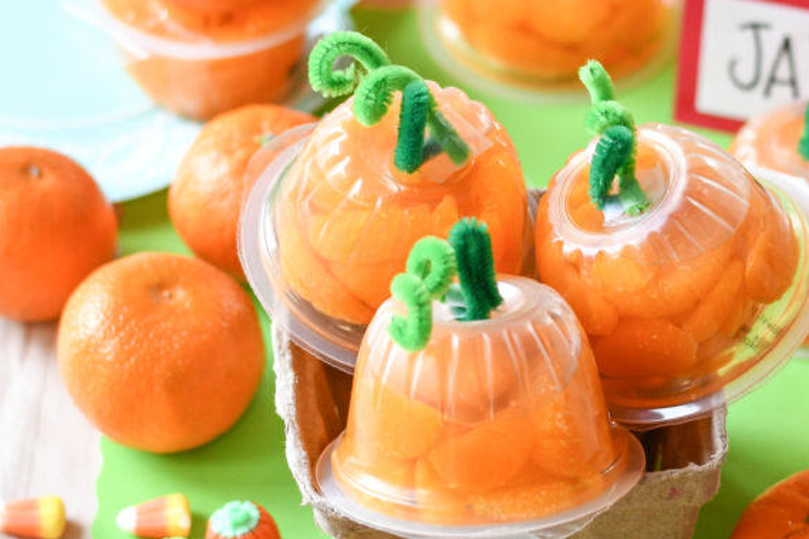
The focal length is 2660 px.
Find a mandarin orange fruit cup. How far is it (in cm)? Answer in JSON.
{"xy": [684, 265], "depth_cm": 73.2}
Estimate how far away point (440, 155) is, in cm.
73.5
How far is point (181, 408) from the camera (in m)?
0.831
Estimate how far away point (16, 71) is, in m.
0.996
